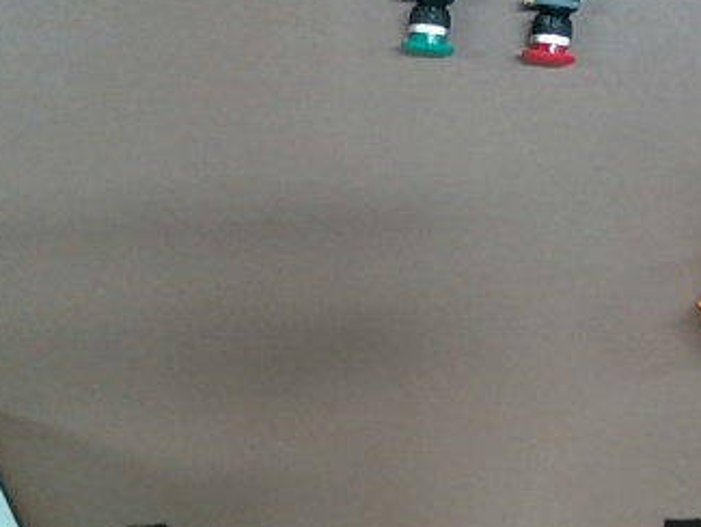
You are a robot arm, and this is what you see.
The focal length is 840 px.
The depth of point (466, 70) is 61cm.
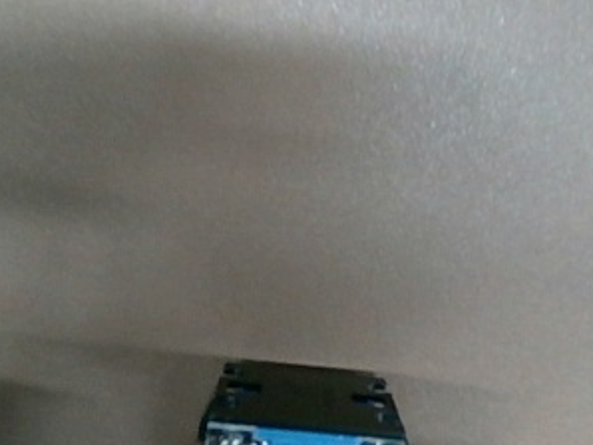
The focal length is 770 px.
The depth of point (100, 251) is 15cm.
